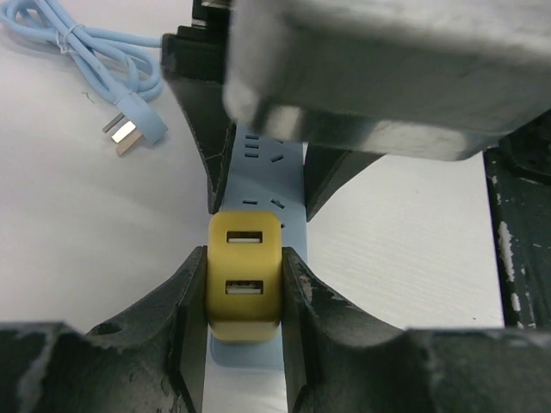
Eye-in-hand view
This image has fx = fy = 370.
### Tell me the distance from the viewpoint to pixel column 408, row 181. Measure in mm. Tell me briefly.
Measured from the camera, pixel column 408, row 181 is 276 millimetres away.

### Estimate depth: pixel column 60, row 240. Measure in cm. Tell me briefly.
Pixel column 60, row 240 sits 20.2 centimetres from the camera.

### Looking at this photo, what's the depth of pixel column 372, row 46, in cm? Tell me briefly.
Pixel column 372, row 46 has a depth from the camera of 3.9 centimetres.

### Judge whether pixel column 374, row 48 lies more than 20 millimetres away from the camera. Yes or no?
yes

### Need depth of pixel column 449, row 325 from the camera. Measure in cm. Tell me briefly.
The distance between the lens and pixel column 449, row 325 is 21.3 centimetres.

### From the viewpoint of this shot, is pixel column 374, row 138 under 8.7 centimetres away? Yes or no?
yes

